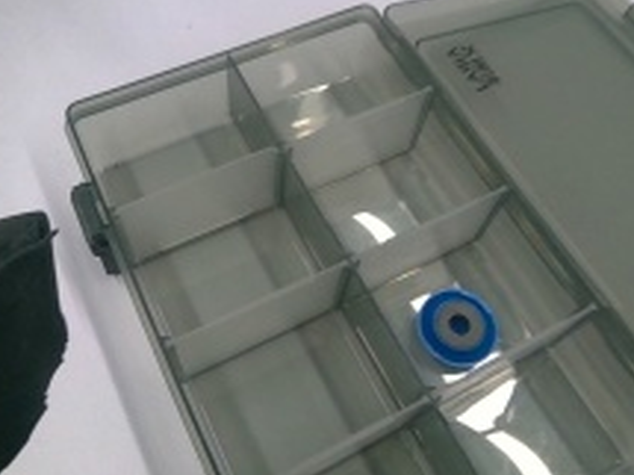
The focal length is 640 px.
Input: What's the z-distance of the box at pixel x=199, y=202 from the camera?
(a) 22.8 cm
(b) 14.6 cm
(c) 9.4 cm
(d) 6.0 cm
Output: (a)
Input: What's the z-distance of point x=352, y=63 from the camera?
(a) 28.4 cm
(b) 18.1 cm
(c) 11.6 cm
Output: (a)
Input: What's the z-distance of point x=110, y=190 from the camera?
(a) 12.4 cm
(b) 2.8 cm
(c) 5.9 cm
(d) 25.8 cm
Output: (d)
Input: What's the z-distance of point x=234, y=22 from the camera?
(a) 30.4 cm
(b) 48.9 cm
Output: (a)
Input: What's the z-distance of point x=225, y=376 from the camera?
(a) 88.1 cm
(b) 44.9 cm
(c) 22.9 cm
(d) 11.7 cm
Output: (c)
